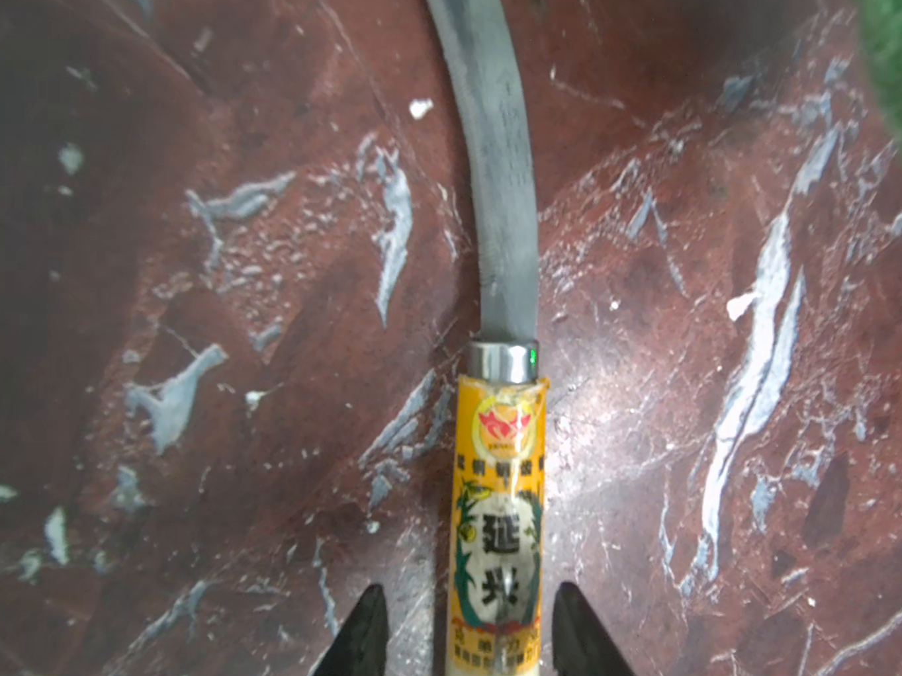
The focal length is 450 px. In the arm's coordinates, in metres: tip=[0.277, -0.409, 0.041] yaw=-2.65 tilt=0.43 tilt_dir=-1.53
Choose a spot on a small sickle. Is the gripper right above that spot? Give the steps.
Small sickle: pixel (494, 503)
Going straight down, the gripper lands at: (466, 591)
Gap right in the image ≈ 0.006 m
Gap up in the image ≈ 0.020 m
Image right, in the arm's axes = (cos(yaw), sin(yaw)) = (cos(-2.65), sin(-2.65)) = (-0.882, -0.472)
Image up, in the arm's axes = (-sin(yaw), cos(yaw)) = (0.472, -0.882)
Move = gap right × image right + gap up × image up = 0.006 × (-0.882, -0.472) + 0.020 × (0.472, -0.882) = (0.004, -0.020) m
Target = tip + move = (0.277, -0.409) + (0.004, -0.020) = (0.281, -0.429) m
Distance to move = √(0.004² + (-0.020)²) = 0.02040 m
Lined up (within 0.02 m)? 0.02040 ≥ 0.02, so no
